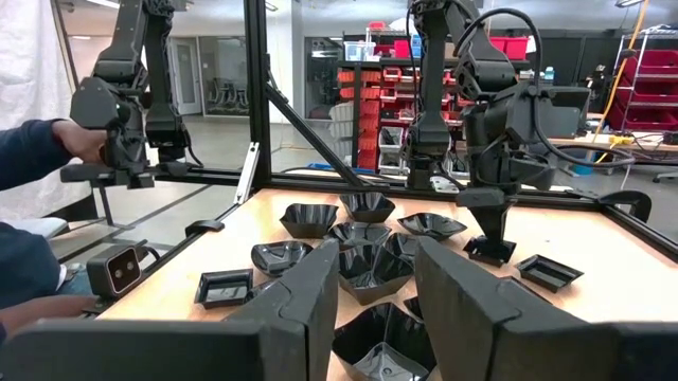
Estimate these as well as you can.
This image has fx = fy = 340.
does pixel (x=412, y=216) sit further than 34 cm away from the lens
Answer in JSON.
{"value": true}

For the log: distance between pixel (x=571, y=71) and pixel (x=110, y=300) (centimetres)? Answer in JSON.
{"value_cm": 440.6}

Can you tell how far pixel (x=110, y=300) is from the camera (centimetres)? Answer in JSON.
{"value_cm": 39.1}

